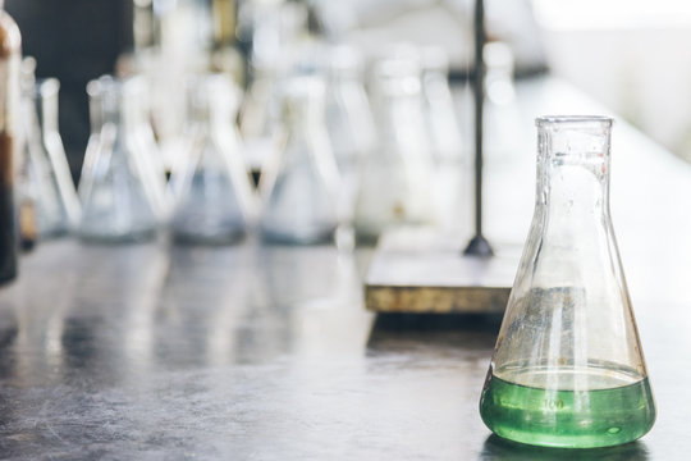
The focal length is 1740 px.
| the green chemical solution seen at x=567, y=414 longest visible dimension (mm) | 82 |
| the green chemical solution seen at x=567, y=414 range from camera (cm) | 81.9 |
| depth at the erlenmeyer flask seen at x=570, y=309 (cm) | 83.8 |
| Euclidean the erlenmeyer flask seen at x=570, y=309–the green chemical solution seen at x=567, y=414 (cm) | 5.2 |
